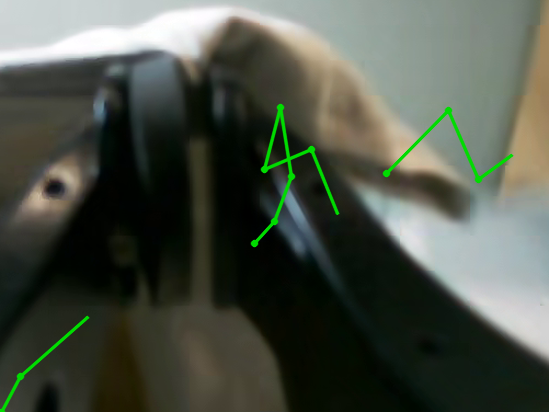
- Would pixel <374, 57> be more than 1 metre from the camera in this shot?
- No
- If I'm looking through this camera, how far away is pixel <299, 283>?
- 0.079 metres
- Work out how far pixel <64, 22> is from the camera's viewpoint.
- 0.500 metres
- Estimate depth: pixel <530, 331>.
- 0.470 metres
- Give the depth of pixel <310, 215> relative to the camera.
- 0.079 metres
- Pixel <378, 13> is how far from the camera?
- 0.477 metres
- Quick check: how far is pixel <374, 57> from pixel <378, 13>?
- 0.037 metres
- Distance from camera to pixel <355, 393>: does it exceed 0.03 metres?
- Yes
